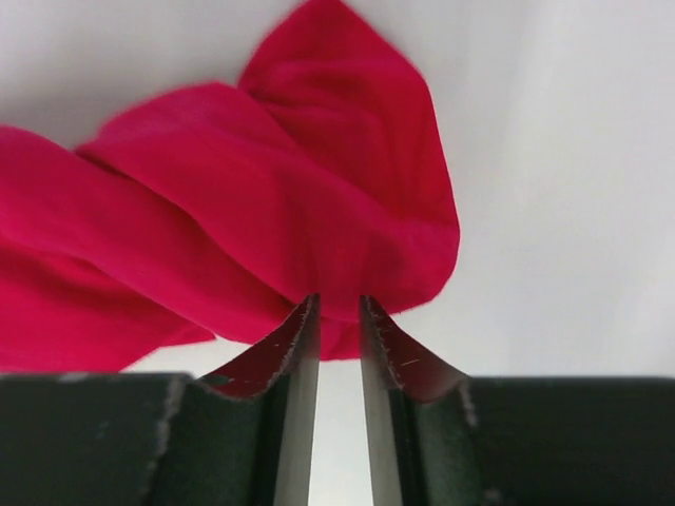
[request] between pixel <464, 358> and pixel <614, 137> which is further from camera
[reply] pixel <464, 358>
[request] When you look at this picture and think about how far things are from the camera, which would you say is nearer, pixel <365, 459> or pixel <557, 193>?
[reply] pixel <557, 193>
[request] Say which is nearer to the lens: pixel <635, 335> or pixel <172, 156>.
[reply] pixel <172, 156>
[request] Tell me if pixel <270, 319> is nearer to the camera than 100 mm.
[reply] no
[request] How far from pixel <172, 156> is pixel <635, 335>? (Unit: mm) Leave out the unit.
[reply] 234
